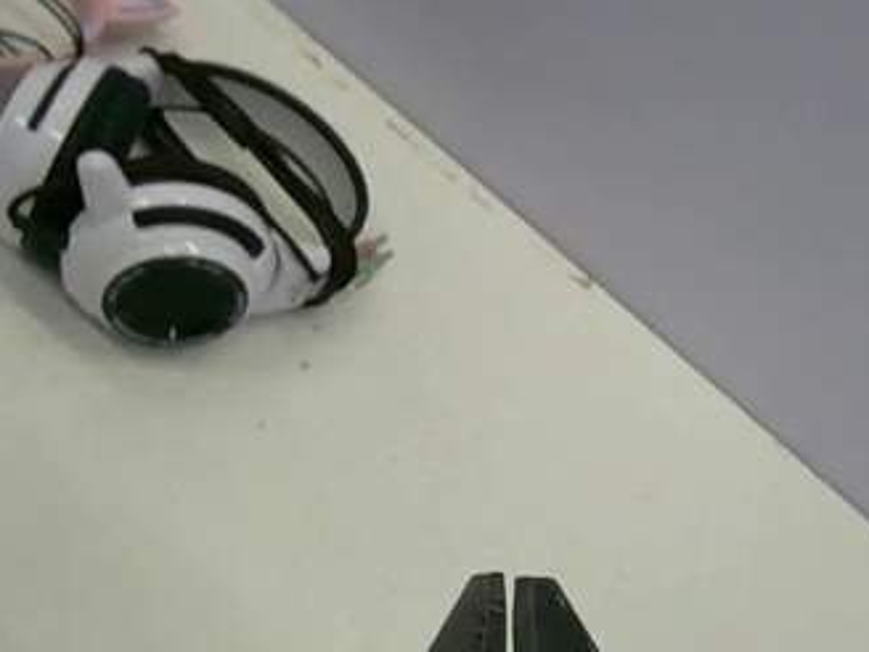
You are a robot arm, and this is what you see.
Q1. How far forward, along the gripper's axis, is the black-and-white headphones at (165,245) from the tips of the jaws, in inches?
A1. About 11.2 inches along the axis.

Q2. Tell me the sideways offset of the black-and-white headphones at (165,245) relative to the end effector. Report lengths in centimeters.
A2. I'd say 15.1 centimeters left.

